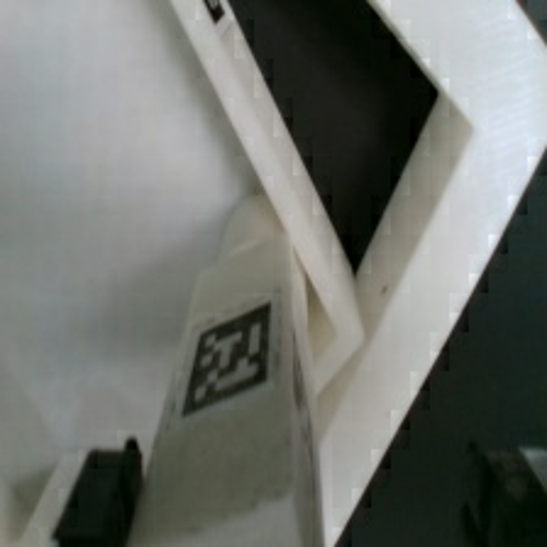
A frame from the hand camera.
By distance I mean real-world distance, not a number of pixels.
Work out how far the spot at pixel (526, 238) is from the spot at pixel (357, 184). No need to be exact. Roughly 7 centimeters.
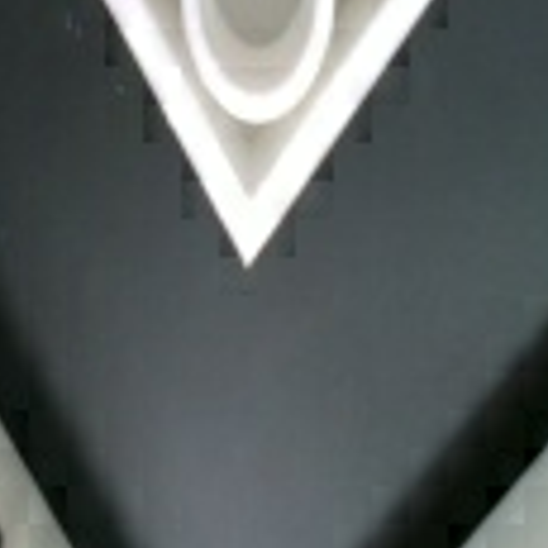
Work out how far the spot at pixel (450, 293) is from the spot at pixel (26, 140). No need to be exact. Roughly 11 centimeters.
